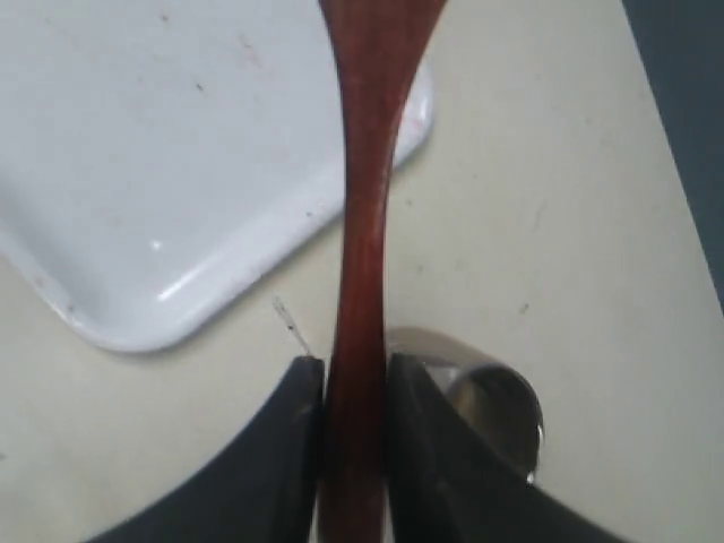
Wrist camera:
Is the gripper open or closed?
The gripper is closed around a reddish-brown wooden object.

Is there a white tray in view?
Yes, there is.

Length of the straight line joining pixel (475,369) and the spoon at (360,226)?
12.9 cm.

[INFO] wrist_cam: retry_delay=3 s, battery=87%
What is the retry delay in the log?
The retry delay is 3 s.

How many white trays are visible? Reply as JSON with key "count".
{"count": 1}

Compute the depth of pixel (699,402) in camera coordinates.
44.0 cm.

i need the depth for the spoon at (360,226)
9.9 cm.

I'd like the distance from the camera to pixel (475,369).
21.0 cm.

